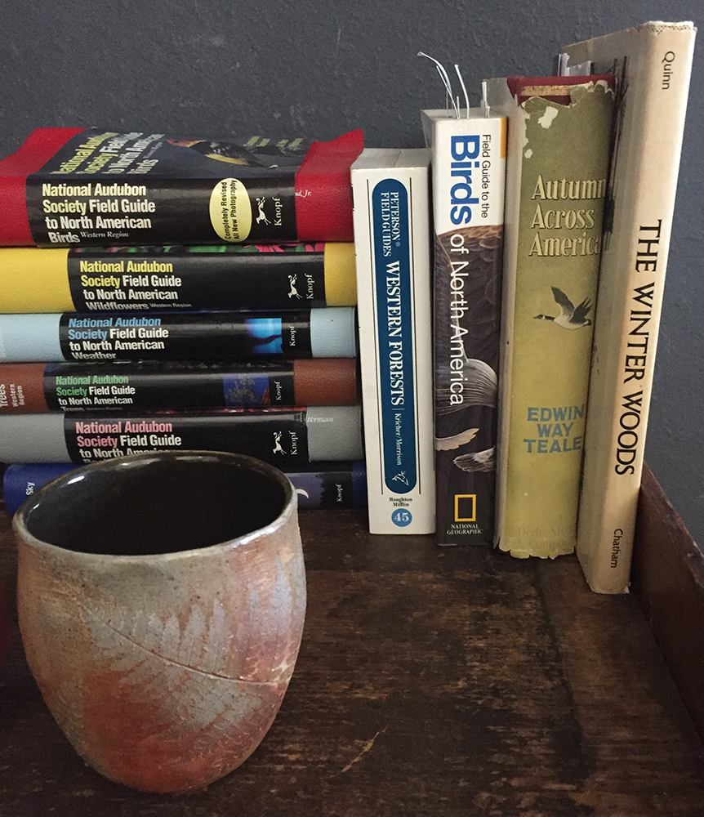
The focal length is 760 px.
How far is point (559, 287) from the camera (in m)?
0.481
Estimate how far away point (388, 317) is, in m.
0.528
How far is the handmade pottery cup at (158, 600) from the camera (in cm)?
30.7
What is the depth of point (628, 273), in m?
0.445
